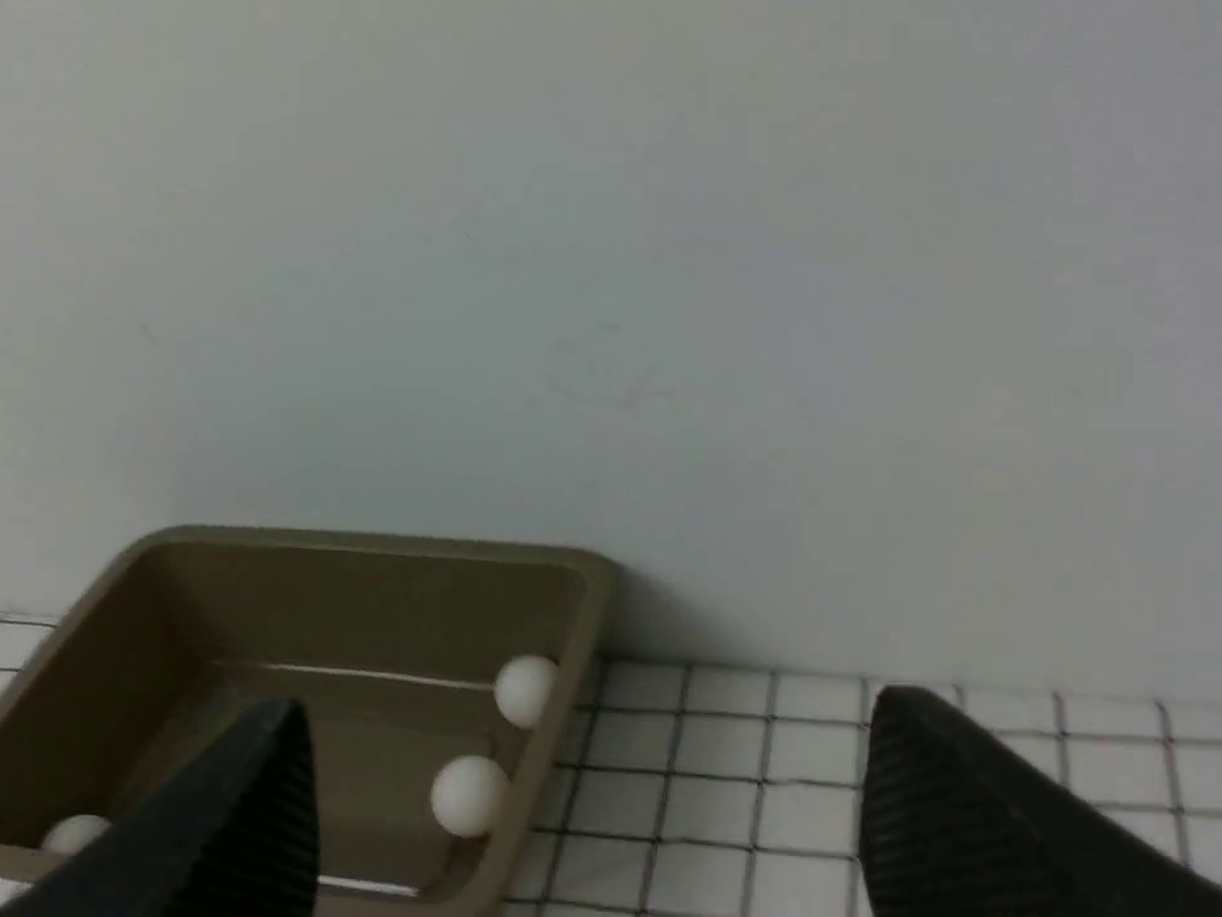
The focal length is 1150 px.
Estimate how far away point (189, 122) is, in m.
0.510
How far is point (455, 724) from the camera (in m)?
0.668
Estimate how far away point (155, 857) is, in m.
0.084
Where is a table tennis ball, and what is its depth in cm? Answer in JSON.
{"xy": [469, 785], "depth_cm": 58.5}
